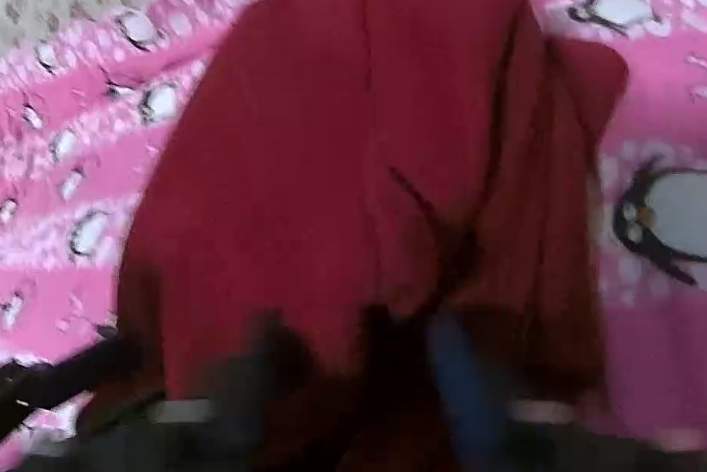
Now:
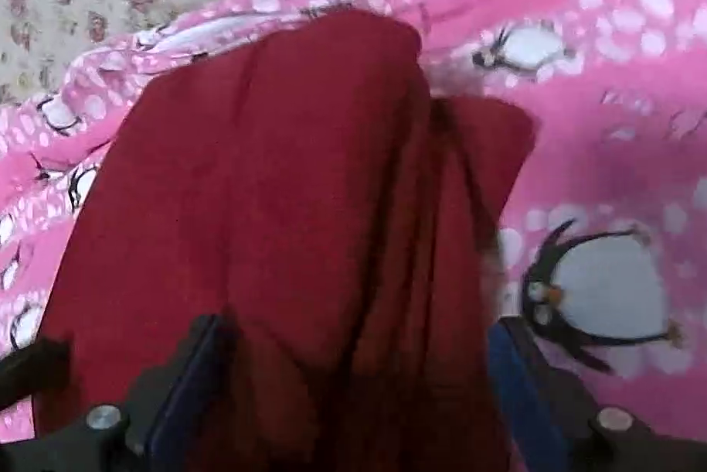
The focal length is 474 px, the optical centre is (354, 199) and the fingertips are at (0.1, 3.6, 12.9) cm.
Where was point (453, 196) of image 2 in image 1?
[563, 119]
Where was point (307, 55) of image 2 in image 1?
out of view
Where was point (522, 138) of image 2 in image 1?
[620, 81]
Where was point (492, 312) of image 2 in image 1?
[591, 226]
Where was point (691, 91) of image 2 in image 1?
out of view
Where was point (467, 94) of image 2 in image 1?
[569, 37]
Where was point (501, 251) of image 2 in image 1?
[599, 174]
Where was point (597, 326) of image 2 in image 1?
[683, 244]
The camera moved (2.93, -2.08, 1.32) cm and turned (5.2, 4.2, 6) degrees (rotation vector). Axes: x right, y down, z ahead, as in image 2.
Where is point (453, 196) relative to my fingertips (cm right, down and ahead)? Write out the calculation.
Same point in image 1: (563, 119)
Lens distortion: too large to triangulate
Depth ≈ 14.8 cm
Right of the camera = (x - centre x) * depth / focal length = (453 - 354) * 14.8 / 474 = 3.1 cm
Down from the camera = (y - centre y) * depth / focal length = (196 - 199) * 14.8 / 474 = -0.1 cm
From the fingertips = (right, down, depth) - fingertips = (3.1, -0.1, 14.8) - (0.1, 3.6, 12.9) = (3.0, -3.7, 1.9) cm
Between the fingers? no
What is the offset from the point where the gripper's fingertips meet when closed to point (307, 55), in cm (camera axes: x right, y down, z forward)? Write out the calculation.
Same point in image 1: out of view, so can't triangulate
Depth ≈ 15.5 cm
Right of the camera ≈ -1.6 cm
Down from the camera ≈ -4.9 cm
From the fingertips = (right, down, depth) - fingertips = (-1.6, -4.9, 15.5) - (0.1, 3.6, 12.9) = (-1.7, -8.5, 2.6) cm
Between the fingers? no
